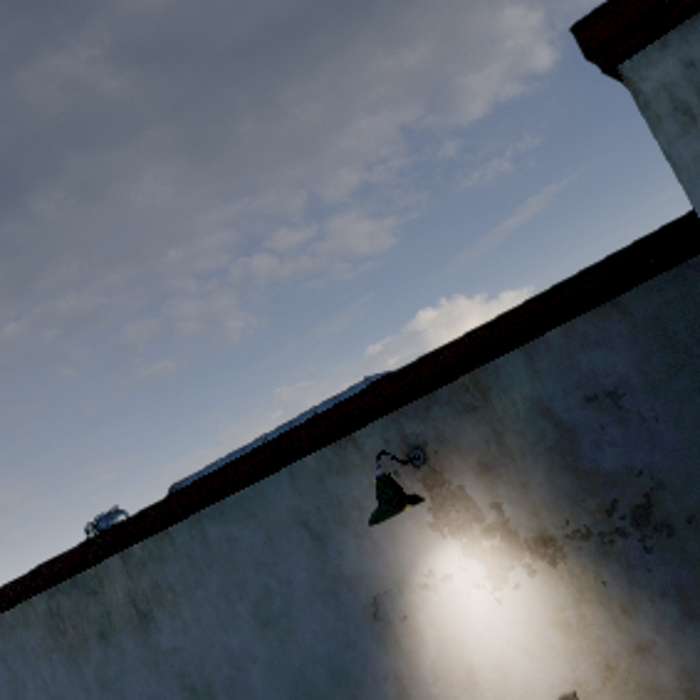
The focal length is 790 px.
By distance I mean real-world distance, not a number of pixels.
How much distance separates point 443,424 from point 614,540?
148 centimetres

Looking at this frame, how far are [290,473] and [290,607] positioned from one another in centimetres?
116

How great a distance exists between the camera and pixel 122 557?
854 cm

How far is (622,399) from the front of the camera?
5214mm

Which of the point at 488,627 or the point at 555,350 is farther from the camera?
the point at 488,627

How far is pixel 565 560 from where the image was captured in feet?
18.4

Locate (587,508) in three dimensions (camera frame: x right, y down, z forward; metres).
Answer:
(1.66, 1.07, 5.47)

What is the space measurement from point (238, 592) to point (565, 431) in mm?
3615

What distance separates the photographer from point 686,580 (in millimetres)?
5116

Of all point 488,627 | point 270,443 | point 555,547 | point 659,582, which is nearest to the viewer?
point 659,582

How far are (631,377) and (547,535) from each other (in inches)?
51.9

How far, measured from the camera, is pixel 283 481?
7127 mm

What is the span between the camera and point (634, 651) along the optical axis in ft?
17.7

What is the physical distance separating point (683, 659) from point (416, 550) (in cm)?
206

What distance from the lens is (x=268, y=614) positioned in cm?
740

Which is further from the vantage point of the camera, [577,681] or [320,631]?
[320,631]

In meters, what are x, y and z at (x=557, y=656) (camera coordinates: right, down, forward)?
(1.50, 2.14, 5.74)

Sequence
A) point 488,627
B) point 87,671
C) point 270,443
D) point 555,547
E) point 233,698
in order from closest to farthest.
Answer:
point 555,547 → point 488,627 → point 270,443 → point 233,698 → point 87,671

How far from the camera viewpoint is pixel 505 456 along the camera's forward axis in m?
5.80

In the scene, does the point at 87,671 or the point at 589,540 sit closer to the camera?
the point at 589,540

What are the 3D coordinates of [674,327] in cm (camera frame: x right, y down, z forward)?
(211, -15, 494)

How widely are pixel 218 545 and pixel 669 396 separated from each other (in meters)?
4.44

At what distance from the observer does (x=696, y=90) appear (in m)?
3.22
